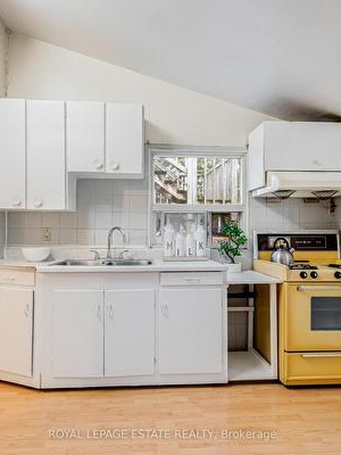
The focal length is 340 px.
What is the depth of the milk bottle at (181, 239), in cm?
315.4
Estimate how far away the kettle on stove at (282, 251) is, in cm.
298.6
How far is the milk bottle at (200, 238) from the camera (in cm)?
317.2
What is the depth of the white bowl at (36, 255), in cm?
289.3
